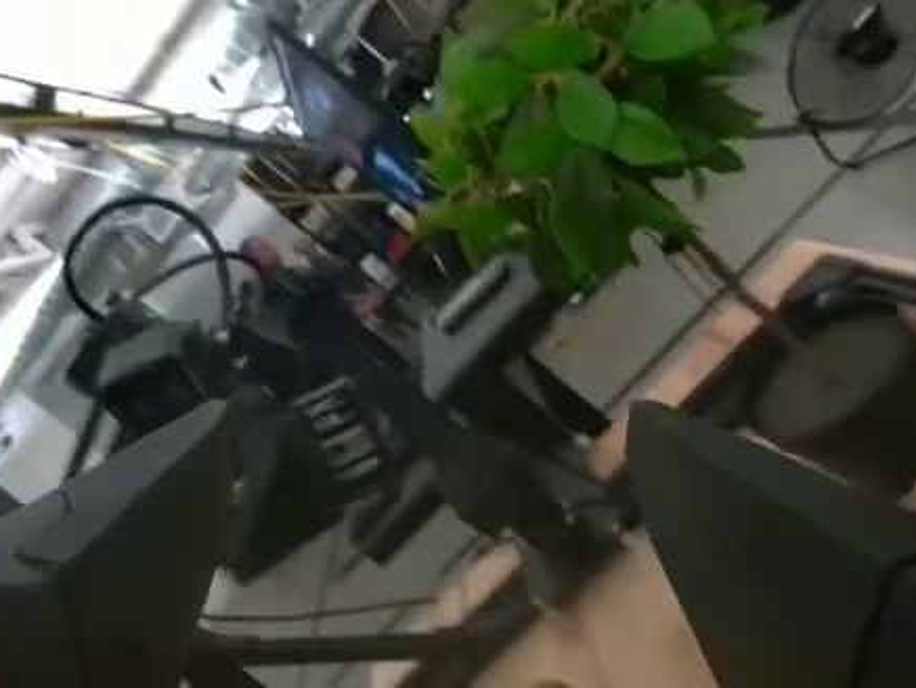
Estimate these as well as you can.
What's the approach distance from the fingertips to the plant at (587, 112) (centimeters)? Approximately 23.7 centimeters.
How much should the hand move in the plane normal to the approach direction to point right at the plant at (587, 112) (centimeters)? You'd move 9.1 centimeters to the right and 3.4 centimeters up.
